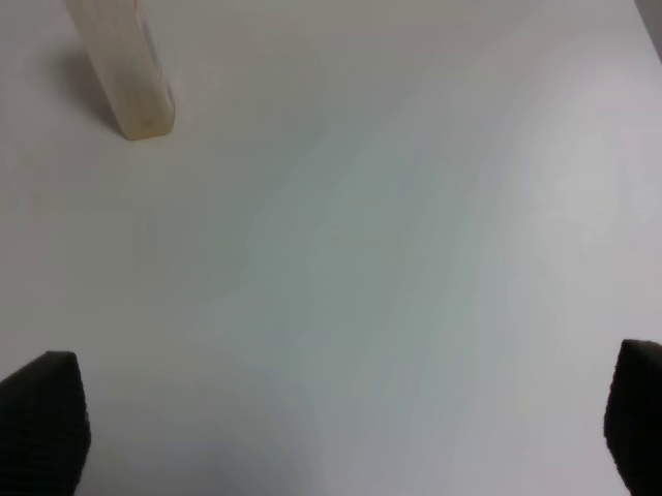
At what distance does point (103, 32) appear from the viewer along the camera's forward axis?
0.393m

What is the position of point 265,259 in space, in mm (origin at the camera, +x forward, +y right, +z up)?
(419, -45, -7)

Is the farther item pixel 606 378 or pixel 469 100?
pixel 469 100

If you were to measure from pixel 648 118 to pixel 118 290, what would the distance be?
0.421 m

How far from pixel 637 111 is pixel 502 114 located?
11.0cm

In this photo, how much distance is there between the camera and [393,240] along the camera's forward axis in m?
0.431

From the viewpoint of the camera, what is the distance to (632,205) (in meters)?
0.455

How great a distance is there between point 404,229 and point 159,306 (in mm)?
171

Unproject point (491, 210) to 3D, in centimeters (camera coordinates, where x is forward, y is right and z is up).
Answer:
(44.9, 11.3, 2.7)

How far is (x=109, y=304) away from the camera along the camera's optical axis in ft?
1.300

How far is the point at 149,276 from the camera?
409 mm

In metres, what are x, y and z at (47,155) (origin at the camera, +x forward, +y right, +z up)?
(0.464, -0.209, 0.068)

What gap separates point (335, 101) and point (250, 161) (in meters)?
0.092

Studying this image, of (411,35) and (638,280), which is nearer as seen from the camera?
(638,280)

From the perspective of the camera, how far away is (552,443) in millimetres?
355

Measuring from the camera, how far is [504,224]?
0.442 m

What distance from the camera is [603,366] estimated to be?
382 mm

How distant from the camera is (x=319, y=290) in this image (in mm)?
407

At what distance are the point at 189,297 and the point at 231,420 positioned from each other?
0.283 feet

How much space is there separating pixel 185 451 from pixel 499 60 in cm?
40.2

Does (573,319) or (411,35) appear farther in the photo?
(411,35)
